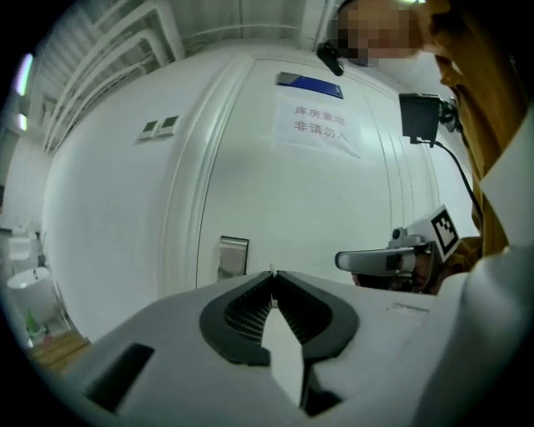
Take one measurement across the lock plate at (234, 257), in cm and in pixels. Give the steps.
Physical span ≈ 6.7 cm
Edges: (218, 257), (246, 259)
Apparent span = sqrt((246 - 218)^2 + (259 - 257)^2) = 28 px
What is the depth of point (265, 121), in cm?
35.0
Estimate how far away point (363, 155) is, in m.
0.348
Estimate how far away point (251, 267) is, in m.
0.291
